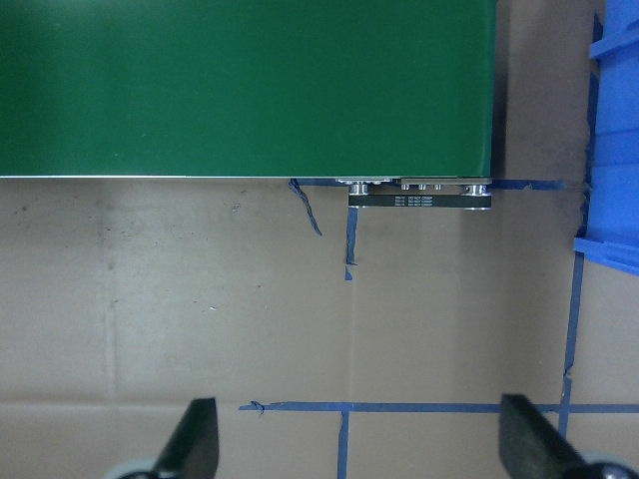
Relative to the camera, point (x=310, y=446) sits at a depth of 50.0 centimetres.
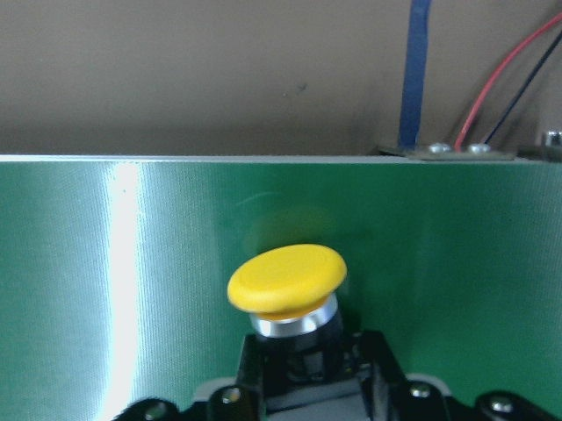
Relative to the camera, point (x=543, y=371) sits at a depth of 16.0 centimetres.
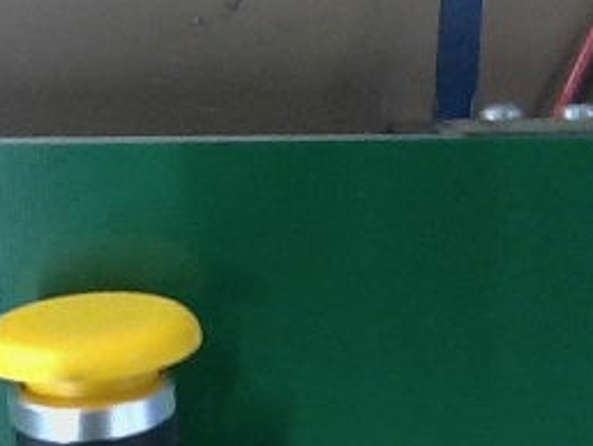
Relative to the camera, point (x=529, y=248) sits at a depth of 20.9 centimetres.
